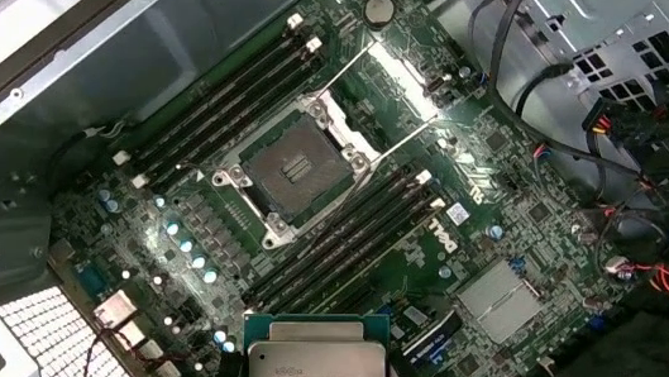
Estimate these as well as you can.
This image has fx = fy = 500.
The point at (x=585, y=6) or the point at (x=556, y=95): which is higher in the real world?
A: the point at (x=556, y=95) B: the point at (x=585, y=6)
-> B
